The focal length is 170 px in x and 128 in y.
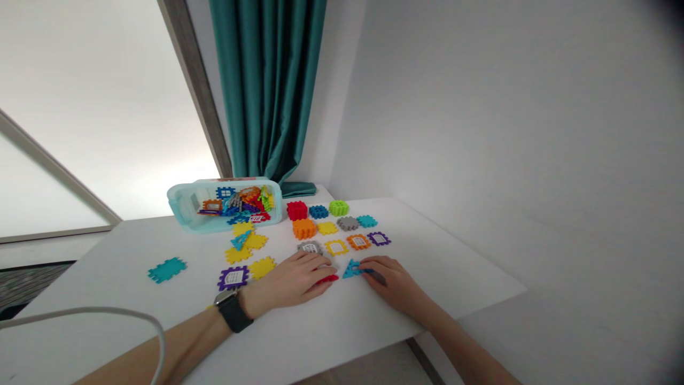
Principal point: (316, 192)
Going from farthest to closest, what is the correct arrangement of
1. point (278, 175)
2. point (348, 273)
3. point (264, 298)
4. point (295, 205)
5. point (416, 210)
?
point (278, 175) > point (416, 210) > point (295, 205) > point (348, 273) > point (264, 298)

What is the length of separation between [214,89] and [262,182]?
70.6 centimetres

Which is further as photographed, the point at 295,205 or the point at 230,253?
the point at 295,205

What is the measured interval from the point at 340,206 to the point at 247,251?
11.90 inches

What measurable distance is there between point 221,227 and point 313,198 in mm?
678

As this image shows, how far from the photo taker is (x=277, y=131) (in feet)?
2.79

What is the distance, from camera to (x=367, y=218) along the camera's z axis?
52.9 cm

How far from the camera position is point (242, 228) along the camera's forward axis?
448 mm

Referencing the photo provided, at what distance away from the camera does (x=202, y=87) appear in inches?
27.90

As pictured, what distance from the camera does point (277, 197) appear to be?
1.450ft

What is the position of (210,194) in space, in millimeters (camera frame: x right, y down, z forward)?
(-318, 9, 500)

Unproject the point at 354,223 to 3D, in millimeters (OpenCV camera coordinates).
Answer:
(112, 122, 489)

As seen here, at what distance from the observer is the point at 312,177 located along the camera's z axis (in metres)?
1.29

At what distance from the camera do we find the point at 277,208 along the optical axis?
45.8 centimetres

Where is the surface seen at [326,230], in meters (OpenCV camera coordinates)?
(0.029, 0.145, 0.473)

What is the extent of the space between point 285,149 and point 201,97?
45.7cm

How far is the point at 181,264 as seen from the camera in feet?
1.17

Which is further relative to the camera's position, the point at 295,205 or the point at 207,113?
the point at 207,113

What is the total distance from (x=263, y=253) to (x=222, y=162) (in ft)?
2.74

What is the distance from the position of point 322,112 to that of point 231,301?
3.811ft

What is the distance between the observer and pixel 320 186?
1.27 meters

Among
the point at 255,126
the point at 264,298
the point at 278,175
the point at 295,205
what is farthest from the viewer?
the point at 278,175

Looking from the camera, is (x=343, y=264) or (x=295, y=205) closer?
(x=343, y=264)
